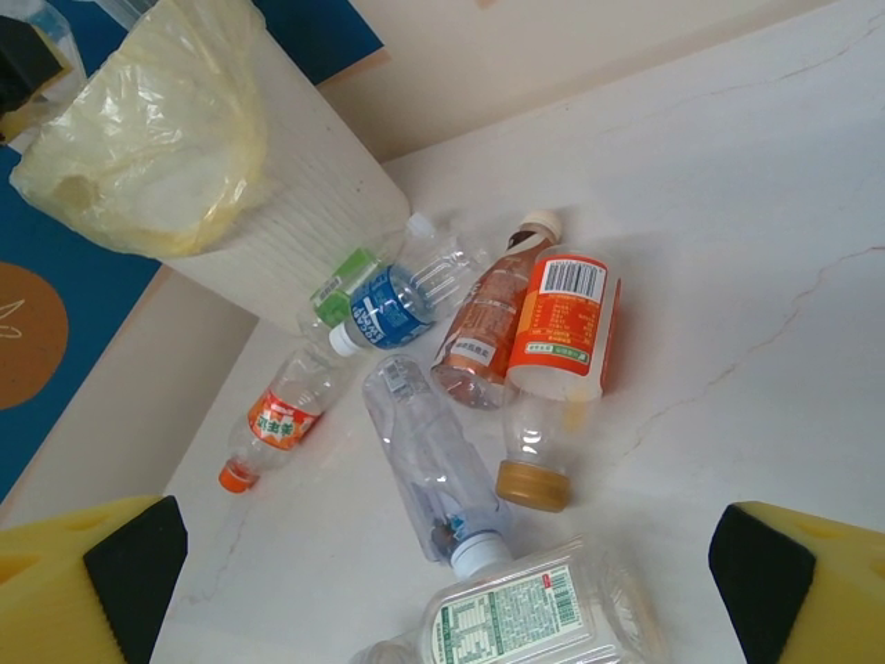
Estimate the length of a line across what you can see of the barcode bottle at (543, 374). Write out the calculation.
Physical size ≈ 5.6 cm
Edges: (509, 367), (604, 387)
Size in the image = √((604 − 509)² + (387 − 367)²) = 97 px
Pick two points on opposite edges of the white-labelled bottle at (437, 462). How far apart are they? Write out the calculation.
Physical size ≈ 5.3 cm
Edges: (395, 480), (473, 448)
Size in the image = √((473 − 395)² + (480 − 448)²) = 84 px
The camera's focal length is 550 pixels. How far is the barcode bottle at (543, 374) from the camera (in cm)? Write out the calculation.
Depth = focal length × physical size ÷ size in the image = 550 × 5.6 ÷ 97 = 31.8 cm
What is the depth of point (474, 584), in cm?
26.1
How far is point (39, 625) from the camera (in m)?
0.063
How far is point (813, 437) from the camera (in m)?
0.255
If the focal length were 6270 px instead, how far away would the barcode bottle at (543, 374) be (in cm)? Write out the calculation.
Depth = focal length × physical size ÷ size in the image = 6270 × 5.6 ÷ 97 = 362.0 cm
